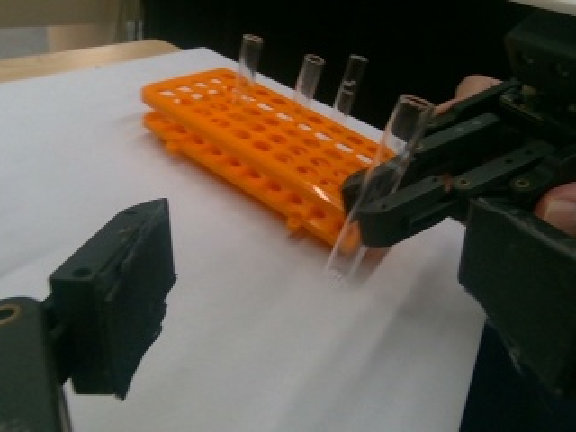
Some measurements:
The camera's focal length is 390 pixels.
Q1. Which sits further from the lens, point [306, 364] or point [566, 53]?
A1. point [306, 364]

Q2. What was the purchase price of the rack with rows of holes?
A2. Cannot be determined from the photo.

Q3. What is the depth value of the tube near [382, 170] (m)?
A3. 0.174

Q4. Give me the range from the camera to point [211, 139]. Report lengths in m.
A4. 0.325

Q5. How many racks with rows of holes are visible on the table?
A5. One rack.

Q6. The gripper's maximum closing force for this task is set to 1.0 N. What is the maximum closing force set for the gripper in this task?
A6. The maximum closing force is set to 1.0 N.

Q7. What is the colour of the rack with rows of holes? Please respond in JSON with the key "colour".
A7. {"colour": "orange"}

